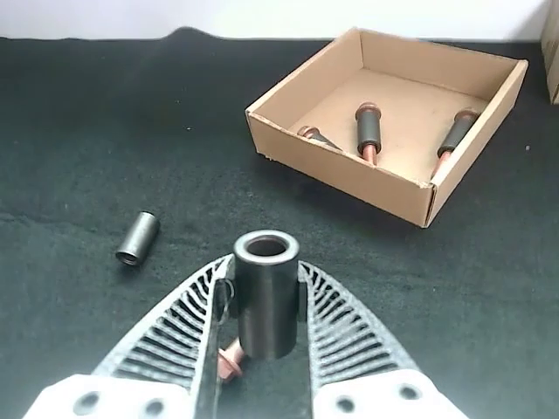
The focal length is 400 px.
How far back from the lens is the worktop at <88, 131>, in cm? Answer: ~43.9 centimeters
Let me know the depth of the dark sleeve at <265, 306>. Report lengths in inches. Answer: ~4.7 inches
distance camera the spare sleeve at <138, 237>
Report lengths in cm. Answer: ~29.5 centimeters
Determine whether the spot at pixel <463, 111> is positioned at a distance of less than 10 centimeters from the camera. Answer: No
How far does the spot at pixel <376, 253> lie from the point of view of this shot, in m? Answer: ~0.270 meters
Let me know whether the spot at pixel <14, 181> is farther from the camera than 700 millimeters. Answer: No
